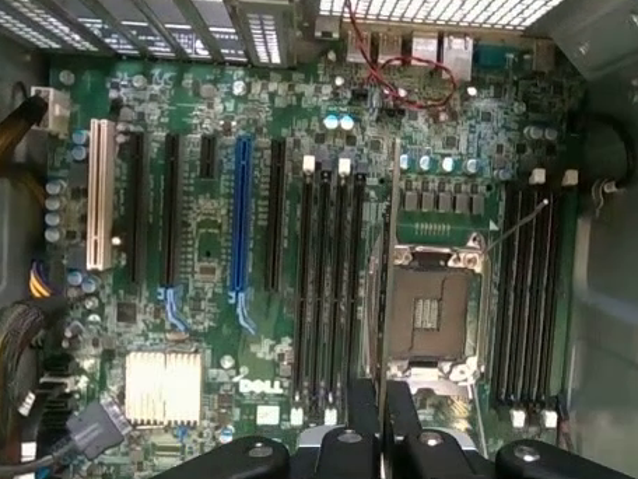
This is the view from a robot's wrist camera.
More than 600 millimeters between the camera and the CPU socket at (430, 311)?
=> no
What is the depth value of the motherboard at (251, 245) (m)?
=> 0.334 meters
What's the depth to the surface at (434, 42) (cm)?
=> 30.4 centimeters
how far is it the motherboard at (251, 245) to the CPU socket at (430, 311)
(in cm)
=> 11.7 centimeters
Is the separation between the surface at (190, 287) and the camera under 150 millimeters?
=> no
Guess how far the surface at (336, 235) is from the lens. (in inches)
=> 13.1 inches
